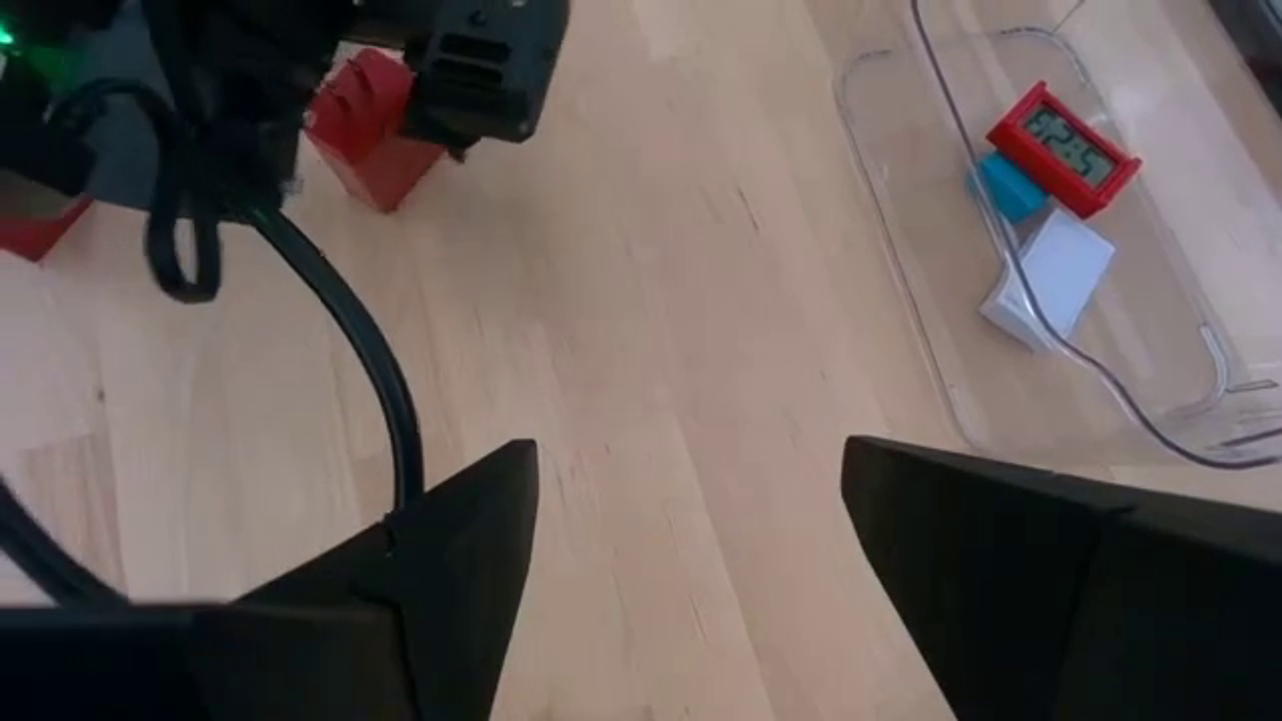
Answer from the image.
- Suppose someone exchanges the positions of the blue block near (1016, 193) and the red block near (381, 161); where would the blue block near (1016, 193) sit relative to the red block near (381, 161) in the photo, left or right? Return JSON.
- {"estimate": "left"}
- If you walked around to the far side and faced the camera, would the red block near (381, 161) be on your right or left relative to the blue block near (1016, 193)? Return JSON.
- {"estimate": "right"}
